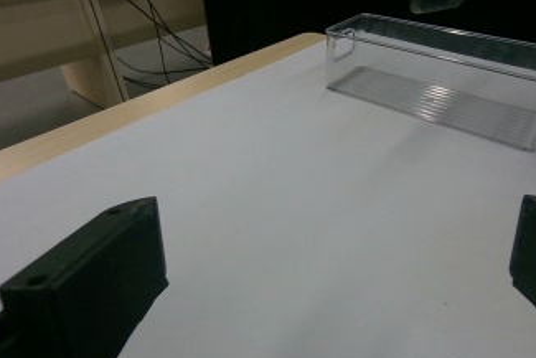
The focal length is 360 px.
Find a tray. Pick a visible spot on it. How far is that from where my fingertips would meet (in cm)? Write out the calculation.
Where the fingertips would meet: pixel (339, 205), depth ≈ 11.4 cm
Tray: pixel (454, 75), depth ≈ 37.7 cm
Ahead = object depth − fingertip depth = 37.7 − 11.4 = 26.3 cm
Right of the fingertips ≈ 14.5 cm
Down from the fingertips ≈ -12.1 cm
Distance = √(ahead² + right² + down²) = √(26.3² + 14.5² + (-12.1)²) = 32.4 cm
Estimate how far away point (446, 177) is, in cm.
32.8
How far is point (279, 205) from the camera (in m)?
0.296
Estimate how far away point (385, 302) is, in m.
0.227
